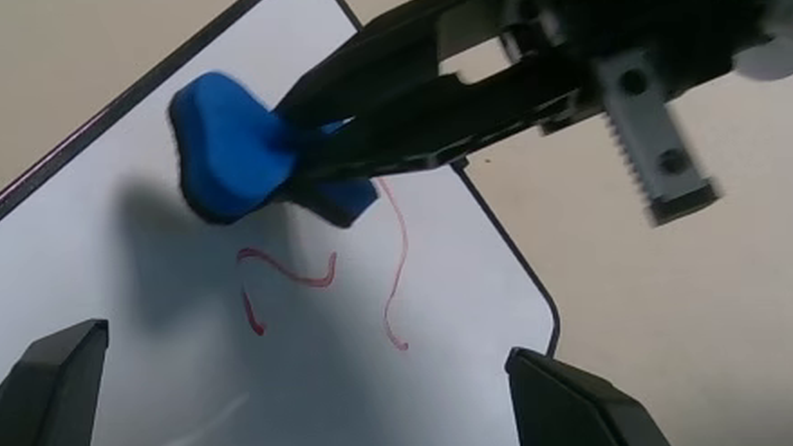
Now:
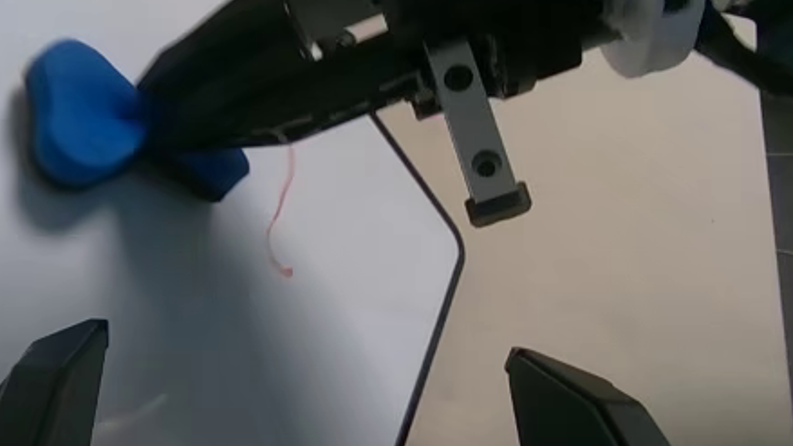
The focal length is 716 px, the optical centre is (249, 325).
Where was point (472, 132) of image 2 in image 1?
moved
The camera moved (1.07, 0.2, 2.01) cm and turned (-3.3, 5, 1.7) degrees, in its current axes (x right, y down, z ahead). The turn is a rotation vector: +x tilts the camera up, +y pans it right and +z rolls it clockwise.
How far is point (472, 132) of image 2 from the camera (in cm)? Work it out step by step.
Match in image 1: it moved, so can't triangulate
Depth by eye ~ 16.9 cm
